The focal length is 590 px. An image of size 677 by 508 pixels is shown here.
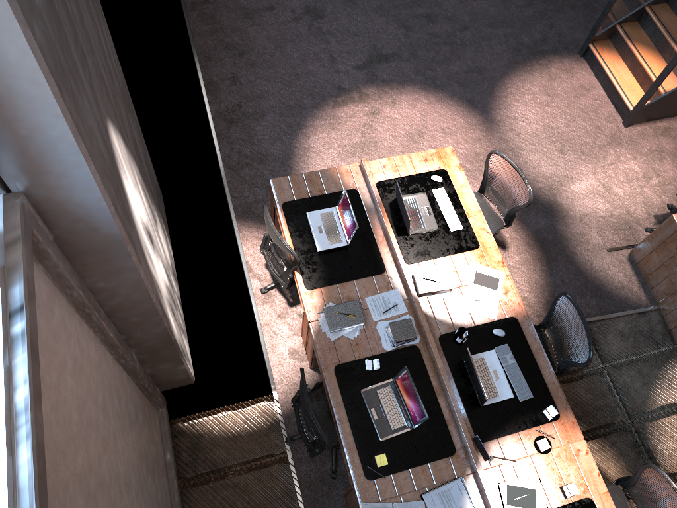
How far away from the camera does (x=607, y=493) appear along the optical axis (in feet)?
13.6

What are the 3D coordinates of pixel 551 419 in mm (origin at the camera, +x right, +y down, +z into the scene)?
(1583, 1230, 4354)

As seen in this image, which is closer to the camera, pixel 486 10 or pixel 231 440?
pixel 231 440

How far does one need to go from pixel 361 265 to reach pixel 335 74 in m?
2.91

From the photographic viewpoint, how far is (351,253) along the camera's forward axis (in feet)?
15.9

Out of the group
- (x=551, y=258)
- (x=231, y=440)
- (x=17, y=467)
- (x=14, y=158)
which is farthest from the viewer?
(x=551, y=258)

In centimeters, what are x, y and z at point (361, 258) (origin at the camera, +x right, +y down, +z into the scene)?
(19, 4, 483)

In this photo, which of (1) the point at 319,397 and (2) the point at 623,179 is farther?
(2) the point at 623,179

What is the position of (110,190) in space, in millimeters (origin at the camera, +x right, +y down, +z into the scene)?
(-972, -272, 2503)

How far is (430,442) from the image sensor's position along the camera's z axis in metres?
4.20

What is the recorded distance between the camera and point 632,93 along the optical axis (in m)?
6.73

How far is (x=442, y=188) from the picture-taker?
5.22 m

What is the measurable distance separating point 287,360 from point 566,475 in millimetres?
2376

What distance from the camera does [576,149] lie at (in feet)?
21.5

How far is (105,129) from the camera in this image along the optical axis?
273 centimetres

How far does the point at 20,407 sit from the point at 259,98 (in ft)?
16.9

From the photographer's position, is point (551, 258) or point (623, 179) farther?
point (623, 179)

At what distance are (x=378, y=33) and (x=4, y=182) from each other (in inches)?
226

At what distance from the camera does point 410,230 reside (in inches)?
196

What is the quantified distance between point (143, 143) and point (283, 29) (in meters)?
3.00

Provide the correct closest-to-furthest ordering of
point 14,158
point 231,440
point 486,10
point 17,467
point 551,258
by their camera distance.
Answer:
point 17,467 → point 14,158 → point 231,440 → point 551,258 → point 486,10

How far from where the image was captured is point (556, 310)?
15.4 feet

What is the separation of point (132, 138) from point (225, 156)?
2.18 meters
